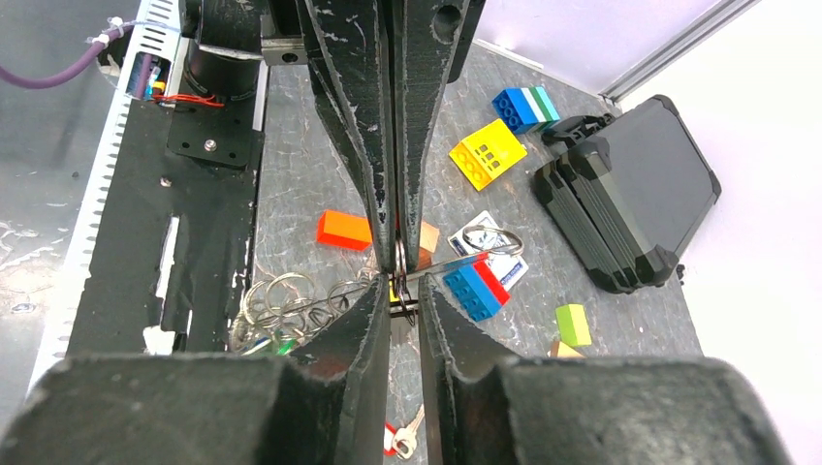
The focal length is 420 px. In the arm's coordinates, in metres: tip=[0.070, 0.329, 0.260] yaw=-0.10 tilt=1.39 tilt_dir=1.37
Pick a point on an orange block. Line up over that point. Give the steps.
Orange block: pixel (343, 232)
Going straight down, the gripper lands at: (260, 376)
Error right in the image ≈ 0.052 m
Error up in the image ≈ 0.135 m
Image right, in the arm's axes = (cos(yaw), sin(yaw)) = (cos(-0.10), sin(-0.10)) = (0.995, -0.100)
Image up, in the arm's axes = (-sin(yaw), cos(yaw)) = (0.100, 0.995)
Move = error right × image right + error up × image up = 0.052 × (0.995, -0.100) + 0.135 × (0.100, 0.995) = (0.065, 0.129) m
Target = tip + move = (0.070, 0.329) + (0.065, 0.129) = (0.135, 0.458) m
Length of the move = √(0.065² + 0.129²) = 0.144 m
Already lined up (within 0.02 m)? 0.144 ≥ 0.02, so no
